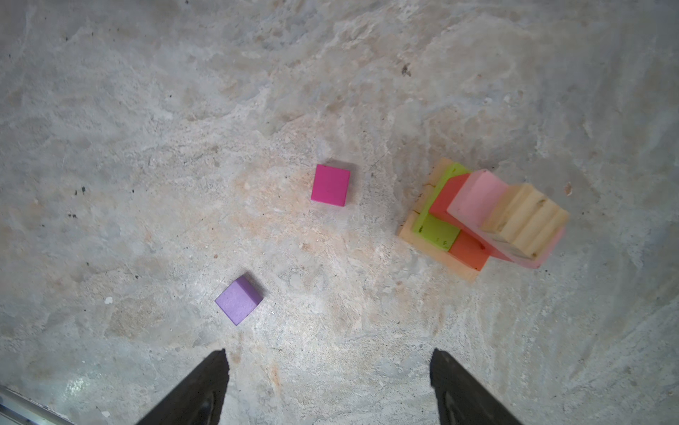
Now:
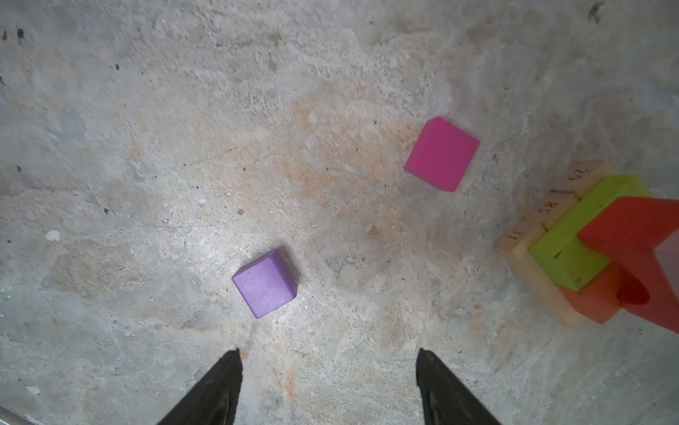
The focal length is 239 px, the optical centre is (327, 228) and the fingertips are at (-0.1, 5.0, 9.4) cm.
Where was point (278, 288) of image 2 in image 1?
[245, 300]
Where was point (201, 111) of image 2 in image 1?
[181, 201]
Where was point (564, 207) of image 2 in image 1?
[426, 195]
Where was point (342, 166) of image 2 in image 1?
[273, 210]
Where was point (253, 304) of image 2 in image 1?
[231, 315]
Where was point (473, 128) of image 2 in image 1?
[351, 161]
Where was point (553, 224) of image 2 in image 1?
[422, 208]
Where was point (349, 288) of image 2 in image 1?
[299, 291]
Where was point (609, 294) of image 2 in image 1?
[474, 248]
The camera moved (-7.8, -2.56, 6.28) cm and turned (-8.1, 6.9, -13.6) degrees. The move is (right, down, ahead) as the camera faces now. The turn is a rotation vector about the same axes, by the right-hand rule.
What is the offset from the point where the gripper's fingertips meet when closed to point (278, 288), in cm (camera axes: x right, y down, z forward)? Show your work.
Match in image 1: (245, 300)
Lens distortion: small
Corrected for the turn = (245, 300) rotated by (8.1, -6.9, 13.6) degrees = (203, 243)
Shift in x = 203 - 278 = -75 px
Pixels from centre = 203 - 327 = -124 px
Depth = (focal length * move right - pixels from centre * move ahead) / shift = (239 * (-7.8) - (-124) * 6.28) / (-75) = (-1864.2 - (-778.72)) / (-75) = -1085.48 / (-75) = 14.5 cm
Right of the camera ~ -3.0 cm
Down from the camera ~ 3.4 cm
Offset = (right, down, depth) - fingertips = (-3.0, 3.4, 14.5) - (-0.1, 5.0, 9.4) = (-2.9, -1.6, 5.1) cm
Between the fingers? no
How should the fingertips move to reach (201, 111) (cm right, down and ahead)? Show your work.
Match in image 1: (181, 201)
Lens distortion: small
Corrected for the turn = (181, 201) rotated by (8.1, -6.9, 13.6) degrees = (148, 120)
Shift in x = 148 - 201 = -53 px
Pixels from centre = 148 - 327 = -179 px
Depth = (focal length * move right - pixels from centre * move ahead) / shift = (239 * (-7.8) - (-179) * 6.28) / (-53) = (-1864.2 - (-1124.12)) / (-53) = -740.08 / (-53) = 14.0 cm
Right of the camera ~ -7.4 cm
Down from the camera ~ -6.4 cm
Offset = (right, down, depth) - fingertips = (-7.4, -6.4, 14.0) - (-0.1, 5.0, 9.4) = (-7.3, -11.4, 4.6) cm
Between the fingers? no
